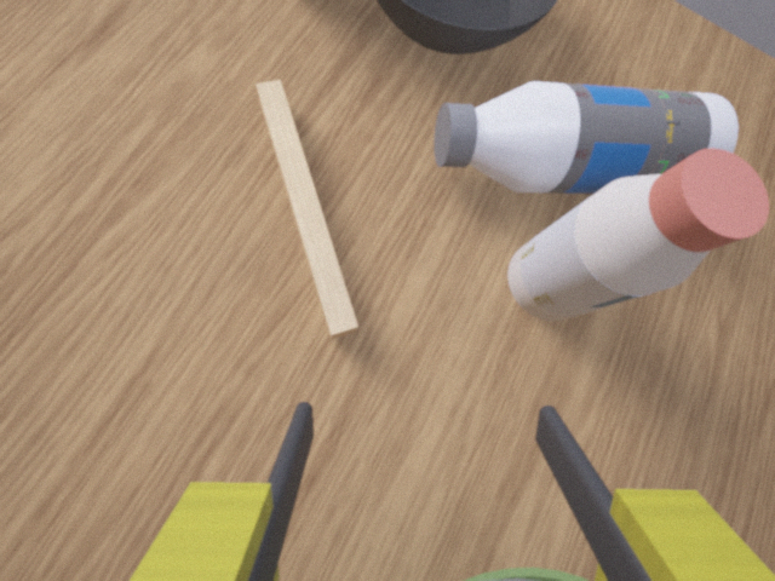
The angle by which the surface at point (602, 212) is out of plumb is 26 degrees.
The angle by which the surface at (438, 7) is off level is 0 degrees.
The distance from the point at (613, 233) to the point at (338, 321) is 12 centimeters.
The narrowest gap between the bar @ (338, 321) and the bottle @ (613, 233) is 9 centimeters.
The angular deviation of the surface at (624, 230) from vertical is 26 degrees.
